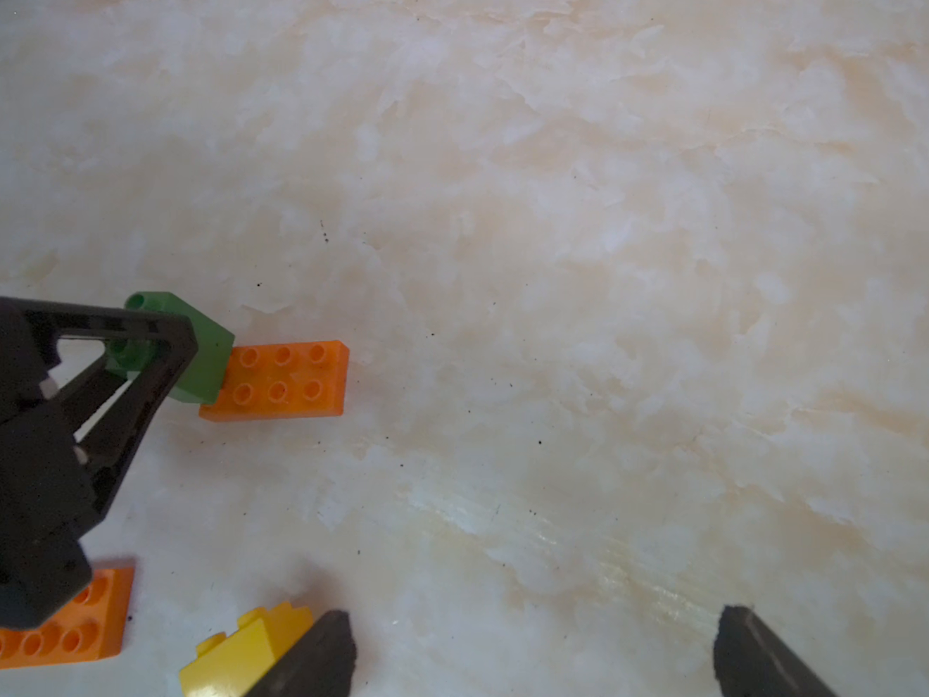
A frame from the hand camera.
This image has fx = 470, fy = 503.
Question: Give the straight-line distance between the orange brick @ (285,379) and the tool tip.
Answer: 16.7 centimetres

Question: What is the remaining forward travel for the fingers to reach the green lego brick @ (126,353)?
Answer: 8.9 centimetres

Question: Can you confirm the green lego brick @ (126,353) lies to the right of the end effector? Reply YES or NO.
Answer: NO

